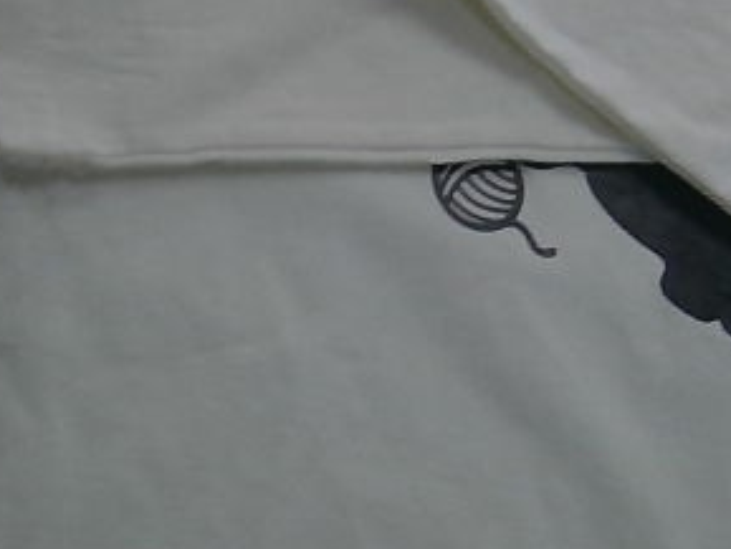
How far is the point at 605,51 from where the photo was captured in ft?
1.257

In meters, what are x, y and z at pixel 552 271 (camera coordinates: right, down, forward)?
(0.058, -0.001, 0.367)

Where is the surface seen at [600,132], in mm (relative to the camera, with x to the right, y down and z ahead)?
(74, -45, 379)

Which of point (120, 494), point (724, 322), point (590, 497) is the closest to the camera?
point (120, 494)

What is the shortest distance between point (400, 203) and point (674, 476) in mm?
123

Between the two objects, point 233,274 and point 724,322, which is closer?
point 233,274

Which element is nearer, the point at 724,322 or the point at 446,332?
the point at 446,332

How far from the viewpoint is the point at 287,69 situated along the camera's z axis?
1.135ft

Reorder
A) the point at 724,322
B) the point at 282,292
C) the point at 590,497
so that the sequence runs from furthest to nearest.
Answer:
the point at 724,322, the point at 590,497, the point at 282,292

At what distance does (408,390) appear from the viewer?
34.5cm

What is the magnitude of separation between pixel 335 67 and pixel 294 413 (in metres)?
0.103

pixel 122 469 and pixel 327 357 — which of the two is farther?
pixel 327 357

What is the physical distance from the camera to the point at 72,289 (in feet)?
1.037

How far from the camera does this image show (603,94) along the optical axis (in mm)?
374

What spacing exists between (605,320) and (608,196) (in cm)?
4.0

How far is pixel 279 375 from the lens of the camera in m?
0.333

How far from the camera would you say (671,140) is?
1.258 feet

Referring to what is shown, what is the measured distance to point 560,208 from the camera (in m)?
0.372

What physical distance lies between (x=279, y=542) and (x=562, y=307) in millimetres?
114

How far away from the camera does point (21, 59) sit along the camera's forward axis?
1.046 feet

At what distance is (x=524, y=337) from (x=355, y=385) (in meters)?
0.057

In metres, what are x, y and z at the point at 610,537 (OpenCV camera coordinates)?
(0.076, 0.081, 0.361)

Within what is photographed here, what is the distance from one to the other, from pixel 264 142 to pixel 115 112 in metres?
0.043
